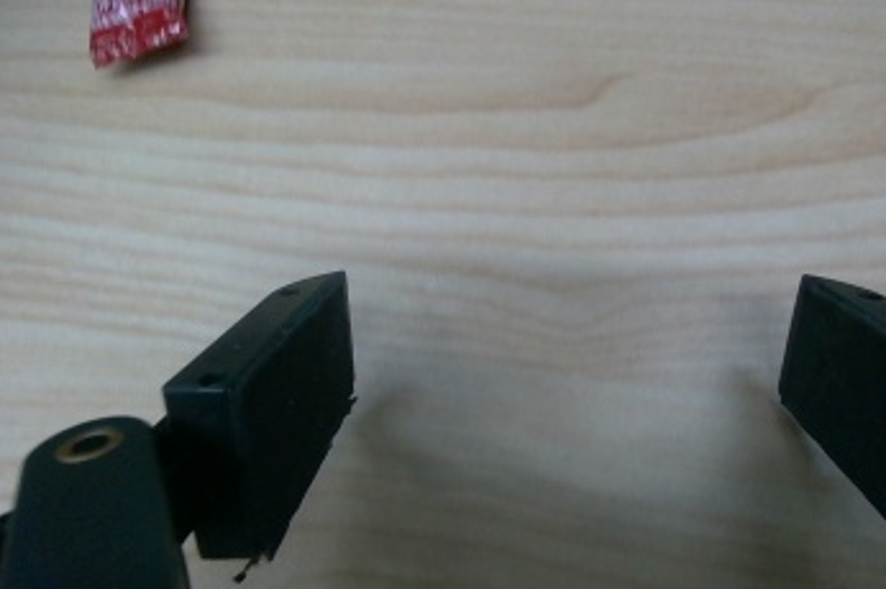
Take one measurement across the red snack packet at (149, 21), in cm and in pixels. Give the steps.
True span ≈ 2.4 cm
Endpoints: (93, 21), (183, 21)
Span in pixels = 183 − 93 = 90 px
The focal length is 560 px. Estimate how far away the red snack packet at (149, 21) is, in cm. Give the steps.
Distance from the camera = focal length × true span / span in pixels = 560 × 2.4 / 90 = 14.9 cm
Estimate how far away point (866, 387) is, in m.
0.074
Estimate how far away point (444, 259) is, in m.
0.121
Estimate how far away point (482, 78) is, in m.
0.149
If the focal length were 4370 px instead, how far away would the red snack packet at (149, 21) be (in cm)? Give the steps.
Distance from the camera = focal length × true span / span in pixels = 4370 × 2.4 / 90 = 116.5 cm
